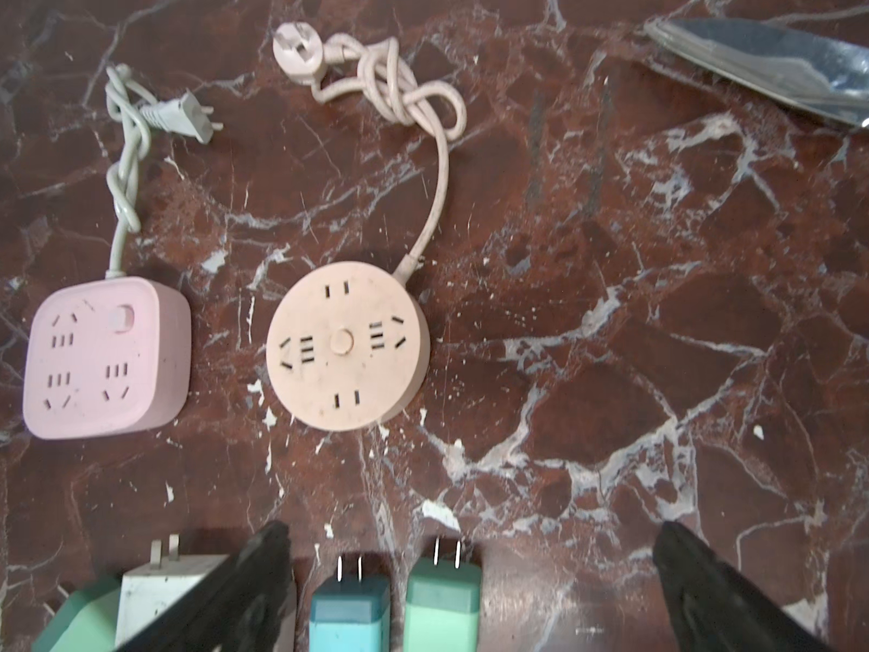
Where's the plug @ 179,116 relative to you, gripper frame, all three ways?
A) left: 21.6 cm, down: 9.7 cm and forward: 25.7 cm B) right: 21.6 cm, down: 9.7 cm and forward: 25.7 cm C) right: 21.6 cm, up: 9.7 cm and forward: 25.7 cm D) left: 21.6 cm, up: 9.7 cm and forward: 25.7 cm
D
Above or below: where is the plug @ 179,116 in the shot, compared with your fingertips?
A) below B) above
B
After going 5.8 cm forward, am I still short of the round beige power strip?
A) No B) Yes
B
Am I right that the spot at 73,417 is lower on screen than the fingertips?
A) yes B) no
B
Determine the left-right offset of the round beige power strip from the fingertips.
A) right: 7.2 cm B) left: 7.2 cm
B
